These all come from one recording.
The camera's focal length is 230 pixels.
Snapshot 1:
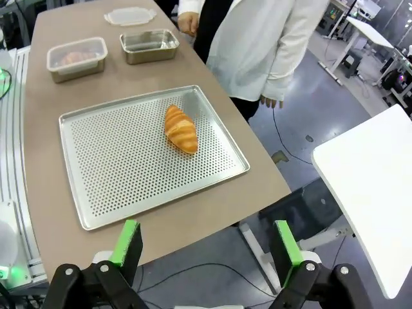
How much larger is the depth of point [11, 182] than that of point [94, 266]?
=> Approximately 42.9 centimeters.
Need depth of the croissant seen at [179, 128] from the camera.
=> It's 53.5 centimeters away.
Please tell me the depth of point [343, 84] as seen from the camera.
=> Roughly 286.8 centimeters.
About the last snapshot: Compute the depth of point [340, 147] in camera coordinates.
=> It's roughly 72.8 centimeters from the lens.
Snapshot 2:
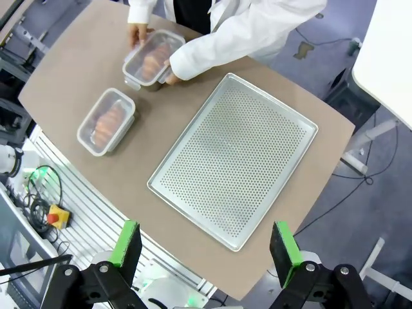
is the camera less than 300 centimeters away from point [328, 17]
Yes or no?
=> Yes
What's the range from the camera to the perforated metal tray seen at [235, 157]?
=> Somewhere near 62.0 centimeters.
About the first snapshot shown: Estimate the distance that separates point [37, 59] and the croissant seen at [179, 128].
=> Just about 59.7 centimeters.
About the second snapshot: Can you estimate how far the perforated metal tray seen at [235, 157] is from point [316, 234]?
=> Approximately 110.4 centimeters.
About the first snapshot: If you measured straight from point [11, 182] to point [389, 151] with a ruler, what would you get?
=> 143.8 centimeters
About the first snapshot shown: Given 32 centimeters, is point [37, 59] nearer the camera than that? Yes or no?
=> No
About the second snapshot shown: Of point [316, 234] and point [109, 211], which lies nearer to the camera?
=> Point [109, 211] is closest.
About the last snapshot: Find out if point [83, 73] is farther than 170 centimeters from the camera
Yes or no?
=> No
